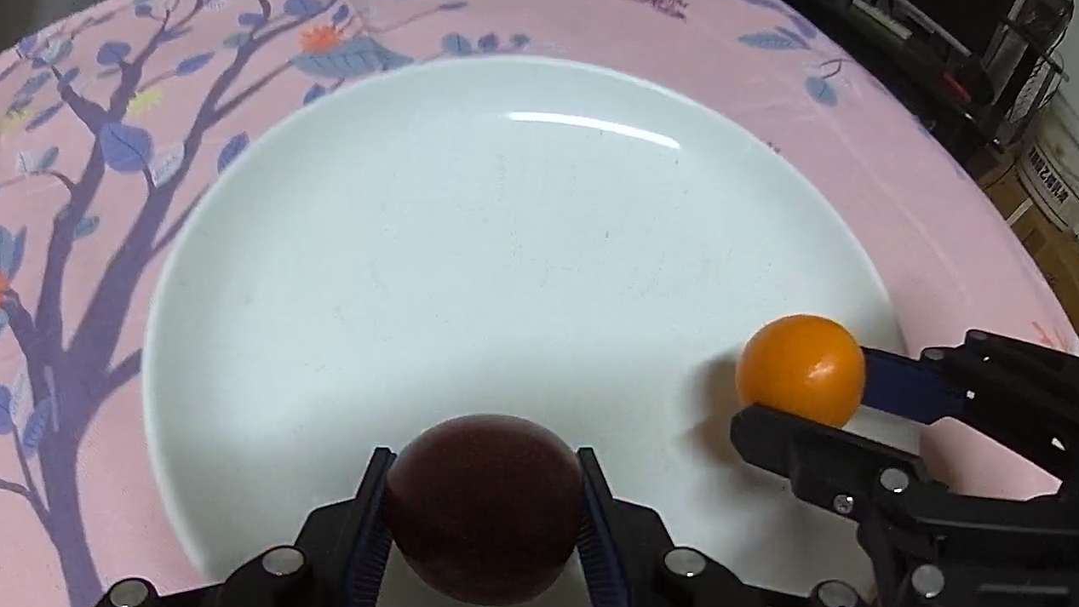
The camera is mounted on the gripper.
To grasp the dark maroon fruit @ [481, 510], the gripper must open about 1.5 inches.
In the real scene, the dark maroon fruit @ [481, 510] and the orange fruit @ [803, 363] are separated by 3.6 inches, point to point.
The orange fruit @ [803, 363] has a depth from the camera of 4.6 inches.
